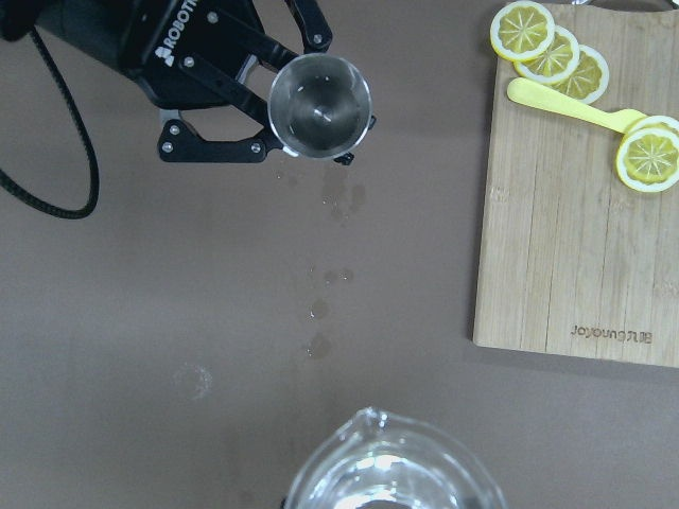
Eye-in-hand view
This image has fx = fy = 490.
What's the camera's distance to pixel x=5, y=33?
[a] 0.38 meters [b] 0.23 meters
[b]
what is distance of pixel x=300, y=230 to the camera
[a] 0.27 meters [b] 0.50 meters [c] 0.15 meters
[b]
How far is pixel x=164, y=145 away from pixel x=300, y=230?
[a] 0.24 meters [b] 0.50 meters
[a]
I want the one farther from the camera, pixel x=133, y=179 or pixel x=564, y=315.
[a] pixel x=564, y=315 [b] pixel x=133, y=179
[b]
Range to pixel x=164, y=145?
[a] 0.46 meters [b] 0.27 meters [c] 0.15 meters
[b]
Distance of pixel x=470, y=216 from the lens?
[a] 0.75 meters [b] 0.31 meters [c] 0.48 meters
[c]
